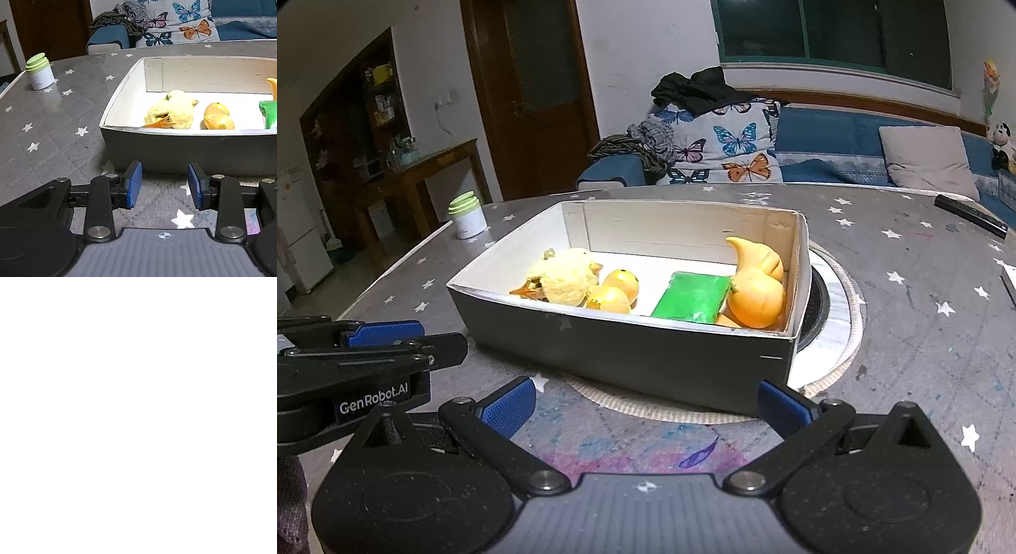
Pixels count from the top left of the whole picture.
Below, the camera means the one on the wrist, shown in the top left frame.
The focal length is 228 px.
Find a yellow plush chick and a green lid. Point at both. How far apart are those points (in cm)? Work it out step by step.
Yellow plush chick: at (172, 111), depth ≈ 28.1 cm
Green lid: at (37, 60), depth ≈ 46.6 cm
Gap across the image ≈ 33.2 cm
Depth gap = 46.6 - 28.1 = 18.5 cm
Straight-line distance = √(gap across the image² + depth gap²) = √(33.2² + 18.5²) = 38.0 cm
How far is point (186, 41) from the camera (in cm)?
154.7
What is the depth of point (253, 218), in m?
0.200
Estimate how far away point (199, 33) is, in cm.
155.1
